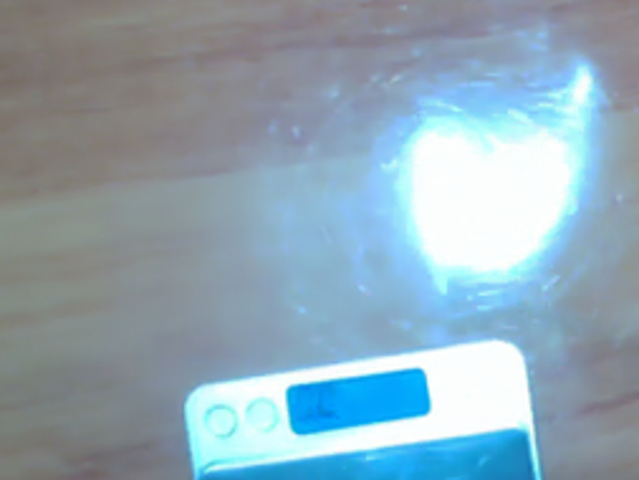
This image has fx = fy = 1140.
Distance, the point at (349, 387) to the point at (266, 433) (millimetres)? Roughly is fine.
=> A string stretched from the point at (349, 387) to the point at (266, 433) would measure 29 millimetres.
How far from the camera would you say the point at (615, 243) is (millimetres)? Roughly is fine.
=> The point at (615, 243) appears at a camera distance of 356 millimetres.
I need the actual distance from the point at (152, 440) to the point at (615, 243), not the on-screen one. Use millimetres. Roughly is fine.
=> A straight line from the point at (152, 440) to the point at (615, 243) would be 159 millimetres long.
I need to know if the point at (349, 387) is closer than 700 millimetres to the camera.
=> Yes.
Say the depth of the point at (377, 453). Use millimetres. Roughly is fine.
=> Seen from the camera, the point at (377, 453) lies at a depth of 349 millimetres.
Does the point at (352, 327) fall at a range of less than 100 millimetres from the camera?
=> No.
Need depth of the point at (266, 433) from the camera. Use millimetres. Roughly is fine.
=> The distance between the camera and the point at (266, 433) comes out to 357 millimetres.
